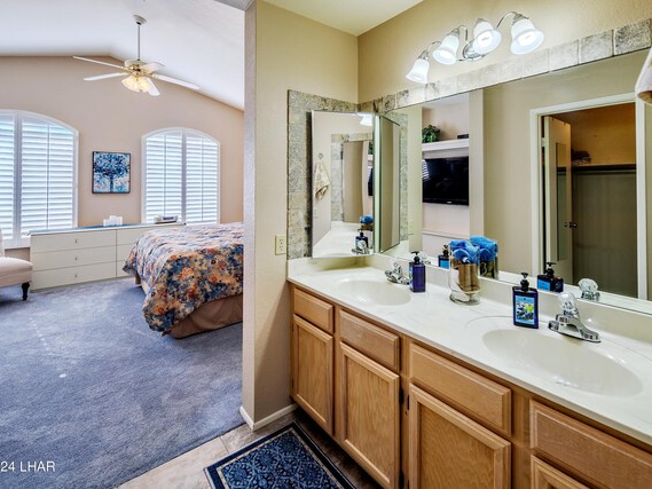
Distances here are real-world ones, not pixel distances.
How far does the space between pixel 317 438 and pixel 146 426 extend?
1.04 metres

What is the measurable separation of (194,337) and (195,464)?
172cm

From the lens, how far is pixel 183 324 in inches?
129

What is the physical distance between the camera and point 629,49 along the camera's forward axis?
112cm

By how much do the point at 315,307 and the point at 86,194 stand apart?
17.5ft

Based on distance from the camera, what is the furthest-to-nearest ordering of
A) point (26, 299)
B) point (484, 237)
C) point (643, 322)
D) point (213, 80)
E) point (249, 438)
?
point (213, 80)
point (26, 299)
point (249, 438)
point (484, 237)
point (643, 322)

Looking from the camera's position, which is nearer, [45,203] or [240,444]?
[240,444]

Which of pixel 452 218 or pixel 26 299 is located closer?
pixel 452 218

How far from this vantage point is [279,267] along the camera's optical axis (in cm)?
200

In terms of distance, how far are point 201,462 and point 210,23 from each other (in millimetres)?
3900

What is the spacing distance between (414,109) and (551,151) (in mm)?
826

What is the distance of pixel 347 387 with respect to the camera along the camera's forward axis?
1.59 meters

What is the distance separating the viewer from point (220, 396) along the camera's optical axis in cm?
230

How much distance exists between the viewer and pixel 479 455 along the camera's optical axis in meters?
1.01

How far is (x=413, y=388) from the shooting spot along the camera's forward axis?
123 centimetres

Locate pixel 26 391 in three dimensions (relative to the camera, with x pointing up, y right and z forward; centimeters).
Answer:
(-102, -208, 238)

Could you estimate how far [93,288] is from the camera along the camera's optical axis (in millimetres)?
4902

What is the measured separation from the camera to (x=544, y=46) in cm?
134

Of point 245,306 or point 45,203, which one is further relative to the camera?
point 45,203

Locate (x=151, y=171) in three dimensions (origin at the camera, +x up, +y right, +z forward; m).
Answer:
(1.30, -3.06, 5.93)

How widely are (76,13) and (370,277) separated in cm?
464

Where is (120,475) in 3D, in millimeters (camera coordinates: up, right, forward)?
(-1132, -999, 1650)

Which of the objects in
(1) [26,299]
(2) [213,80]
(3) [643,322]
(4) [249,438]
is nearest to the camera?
(3) [643,322]
